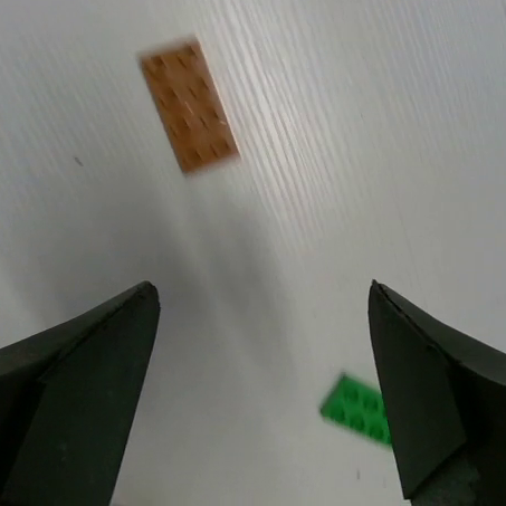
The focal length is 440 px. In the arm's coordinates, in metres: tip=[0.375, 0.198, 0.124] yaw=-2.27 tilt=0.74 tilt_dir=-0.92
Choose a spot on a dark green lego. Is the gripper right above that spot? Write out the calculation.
Dark green lego: pixel (353, 406)
Spot straight below the gripper: (233, 241)
Gap right in the image ≈ 0.076 m
Gap up in the image ≈ -0.110 m
Image right, in the arm's axes = (cos(yaw), sin(yaw)) = (cos(-2.27), sin(-2.27)) = (-0.644, -0.765)
Image up, in the arm's axes = (-sin(yaw), cos(yaw)) = (0.765, -0.644)
Move = gap right × image right + gap up × image up = 0.076 × (-0.644, -0.765) + (-0.110) × (0.765, -0.644) = (-0.133, 0.013) m
Goal = tip + move = (0.375, 0.198) + (-0.133, 0.013) = (0.242, 0.211) m
Length of the move = √((-0.133)² + 0.013²) = 0.134 m
Lined up (within 0.02 m)? 0.134 ≥ 0.02, so no
